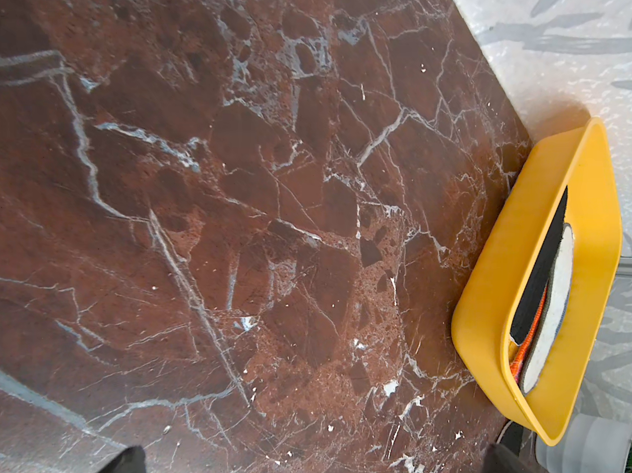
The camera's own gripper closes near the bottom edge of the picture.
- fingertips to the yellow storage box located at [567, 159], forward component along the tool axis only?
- about 0.337m
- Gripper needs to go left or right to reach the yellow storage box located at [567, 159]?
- right
